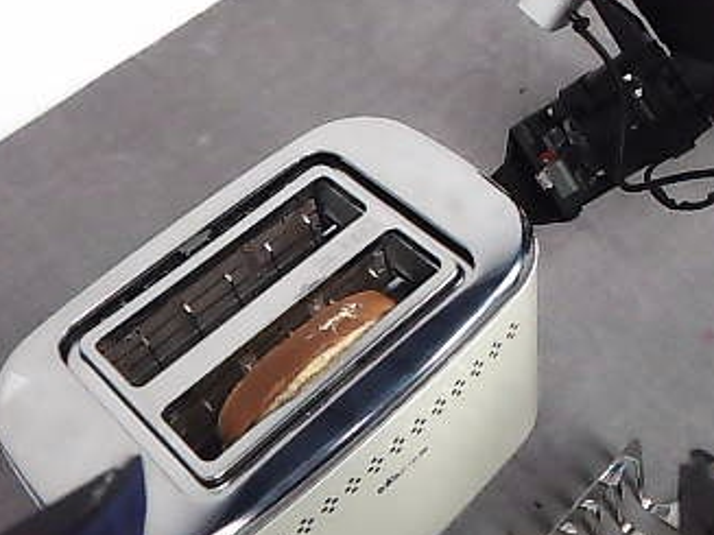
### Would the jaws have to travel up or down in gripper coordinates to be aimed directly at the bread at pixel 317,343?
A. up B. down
B

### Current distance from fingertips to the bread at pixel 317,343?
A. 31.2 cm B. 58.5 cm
A

